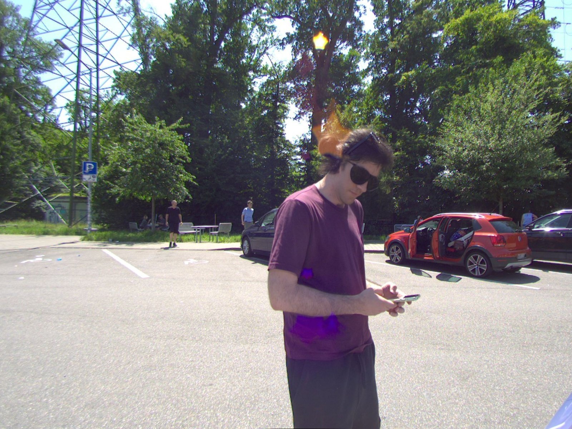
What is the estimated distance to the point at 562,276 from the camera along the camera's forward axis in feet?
26.6

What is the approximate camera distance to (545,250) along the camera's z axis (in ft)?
30.4

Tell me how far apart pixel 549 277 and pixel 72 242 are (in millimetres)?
17506

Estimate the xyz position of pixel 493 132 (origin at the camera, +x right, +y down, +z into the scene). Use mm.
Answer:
(9850, -3757, 16264)

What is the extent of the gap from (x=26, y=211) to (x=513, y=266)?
55.7m

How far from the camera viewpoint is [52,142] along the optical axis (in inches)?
2381

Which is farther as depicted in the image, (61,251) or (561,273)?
(61,251)

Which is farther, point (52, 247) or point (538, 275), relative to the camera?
point (52, 247)

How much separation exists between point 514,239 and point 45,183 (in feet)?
151

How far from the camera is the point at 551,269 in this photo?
8898 millimetres

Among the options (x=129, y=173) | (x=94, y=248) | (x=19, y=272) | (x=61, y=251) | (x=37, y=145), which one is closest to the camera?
(x=19, y=272)

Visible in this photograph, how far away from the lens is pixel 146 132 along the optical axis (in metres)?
18.3

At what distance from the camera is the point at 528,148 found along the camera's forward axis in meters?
16.8

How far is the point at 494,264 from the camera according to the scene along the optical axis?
25.7 ft

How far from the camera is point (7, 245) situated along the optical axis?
14.9 metres

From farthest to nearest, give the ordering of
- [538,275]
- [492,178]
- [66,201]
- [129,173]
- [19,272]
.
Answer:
[66,201]
[129,173]
[492,178]
[19,272]
[538,275]

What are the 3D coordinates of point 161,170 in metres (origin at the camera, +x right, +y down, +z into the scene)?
(-6.19, -2.15, 18.13)

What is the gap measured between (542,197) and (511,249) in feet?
49.9

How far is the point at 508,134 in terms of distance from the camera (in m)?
17.2

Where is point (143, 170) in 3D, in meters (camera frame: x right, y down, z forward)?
(-7.17, -2.15, 18.30)

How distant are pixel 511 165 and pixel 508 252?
9.67m

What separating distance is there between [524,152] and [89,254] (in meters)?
18.1

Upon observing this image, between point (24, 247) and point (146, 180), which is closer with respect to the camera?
point (24, 247)
